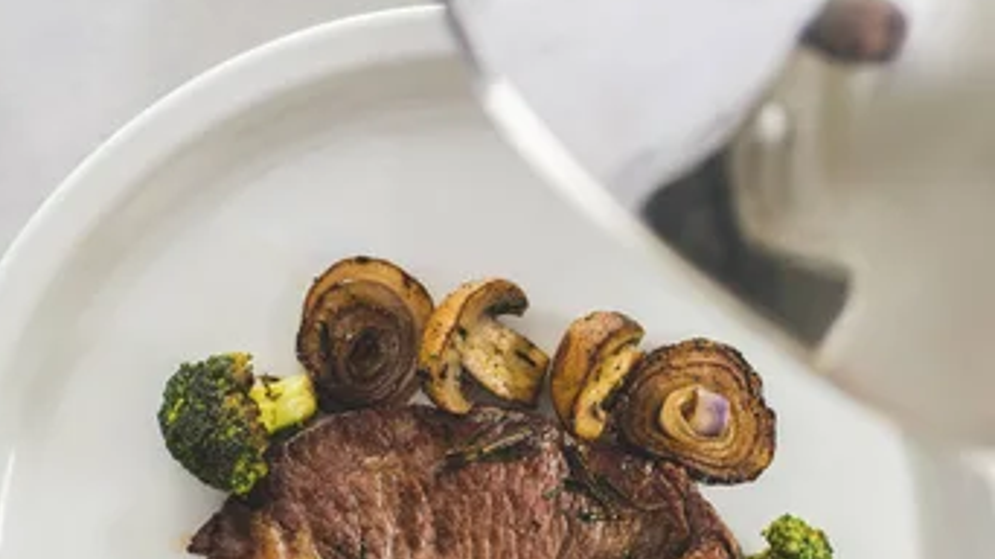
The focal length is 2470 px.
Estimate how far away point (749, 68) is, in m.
0.378
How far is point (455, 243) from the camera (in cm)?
66.0
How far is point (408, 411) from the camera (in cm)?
65.6
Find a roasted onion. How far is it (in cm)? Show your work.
Position in the image: (699, 411)
Edges: (629, 377), (775, 449)
Size in pixels = √((775 − 629)² + (449 − 377)²) = 163 px
Physical size ≈ 4.2 cm
Depth = focal length × physical size ÷ size in pixels = 2470 × 4.2 ÷ 163 = 63.6 cm
